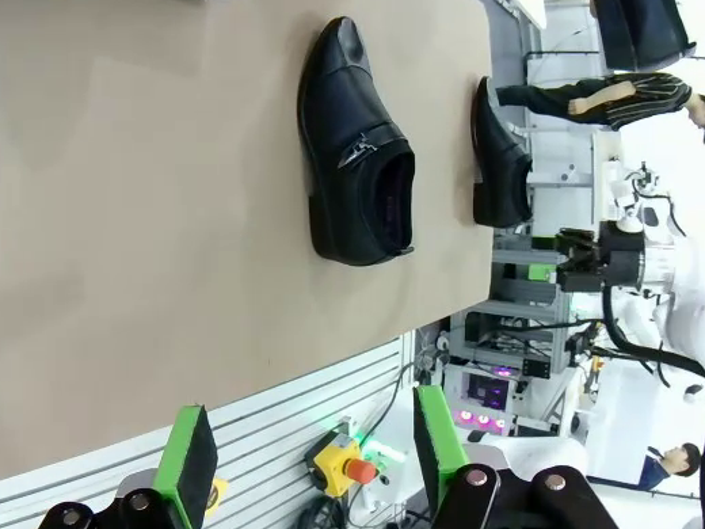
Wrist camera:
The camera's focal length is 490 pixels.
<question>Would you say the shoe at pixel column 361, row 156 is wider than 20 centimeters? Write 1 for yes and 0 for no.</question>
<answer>0</answer>
